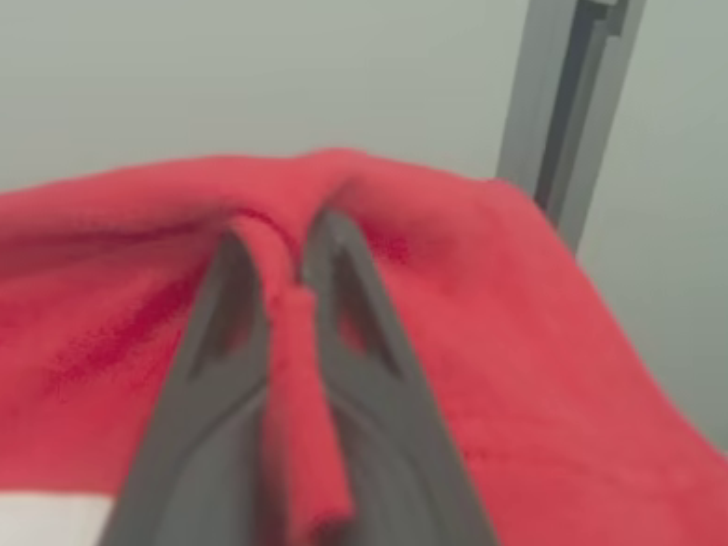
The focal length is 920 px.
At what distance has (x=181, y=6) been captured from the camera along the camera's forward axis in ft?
1.72

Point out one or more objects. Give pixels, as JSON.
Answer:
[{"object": "red fabric", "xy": [10, 356]}]

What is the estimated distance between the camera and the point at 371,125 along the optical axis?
58.2 cm

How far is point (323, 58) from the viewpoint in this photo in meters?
0.55

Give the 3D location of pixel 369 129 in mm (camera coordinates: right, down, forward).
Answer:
(3, -89, 582)

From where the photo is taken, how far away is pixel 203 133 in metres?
0.57

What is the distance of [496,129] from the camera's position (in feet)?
1.96

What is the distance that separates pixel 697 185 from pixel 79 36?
42.0cm

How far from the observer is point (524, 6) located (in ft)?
1.82

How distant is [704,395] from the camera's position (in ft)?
2.48

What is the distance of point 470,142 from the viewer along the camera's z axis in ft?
1.96

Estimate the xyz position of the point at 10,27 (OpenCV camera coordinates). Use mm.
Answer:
(-209, -142, 519)
